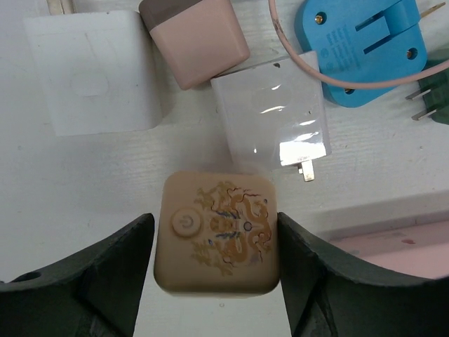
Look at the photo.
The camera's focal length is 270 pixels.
Query: Quick one: lateral offset from the jaws to the white charger in cm? Answer in a sentence.
Result: For the fingers to line up with the white charger, the hand should shift 5.5 centimeters to the left.
Query: If you want to line up with the blue adapter, is it a left or a right move? Answer in a sentence.
Result: Horizontally, the blue adapter is offset from the gripper to the right.
Query: How far should the hand move laterally to line up with the pinkish-brown plug in cm? Answer in a sentence.
Result: The lateral move that lines the hand up with the pinkish-brown plug is 0.8 centimeters to the left.
